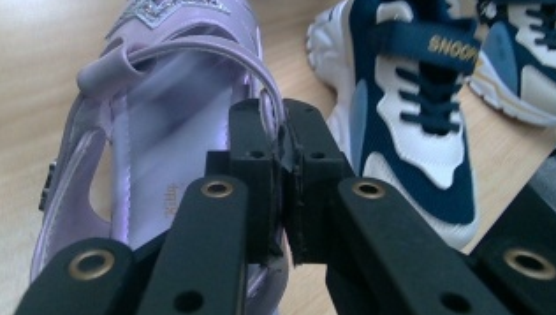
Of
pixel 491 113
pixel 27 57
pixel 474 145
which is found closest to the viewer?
pixel 27 57

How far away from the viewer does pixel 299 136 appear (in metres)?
0.096

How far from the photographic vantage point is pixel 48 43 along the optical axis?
22.9 cm

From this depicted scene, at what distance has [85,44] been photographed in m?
0.239

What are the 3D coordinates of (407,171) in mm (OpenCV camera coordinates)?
(71, 8, 219)

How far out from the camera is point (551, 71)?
1.160 feet

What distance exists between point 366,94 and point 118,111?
0.162m

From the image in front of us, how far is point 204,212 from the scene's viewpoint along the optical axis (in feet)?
0.229

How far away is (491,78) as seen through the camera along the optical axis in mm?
372

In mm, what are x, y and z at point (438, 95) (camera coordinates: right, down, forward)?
(94, -37, 232)

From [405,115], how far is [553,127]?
0.227 meters

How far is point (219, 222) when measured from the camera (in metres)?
0.067

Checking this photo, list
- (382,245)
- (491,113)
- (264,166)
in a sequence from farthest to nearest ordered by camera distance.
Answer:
(491,113)
(264,166)
(382,245)

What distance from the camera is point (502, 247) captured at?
65 mm

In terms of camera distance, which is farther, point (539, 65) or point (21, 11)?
point (539, 65)

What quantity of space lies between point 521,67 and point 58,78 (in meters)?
0.380

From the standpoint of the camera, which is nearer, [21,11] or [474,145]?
[21,11]

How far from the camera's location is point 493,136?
1.173 ft

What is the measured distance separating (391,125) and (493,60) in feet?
0.702

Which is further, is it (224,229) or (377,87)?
(377,87)

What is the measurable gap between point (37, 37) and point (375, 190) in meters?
0.242

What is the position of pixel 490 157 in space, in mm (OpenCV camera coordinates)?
(178, 0, 338)
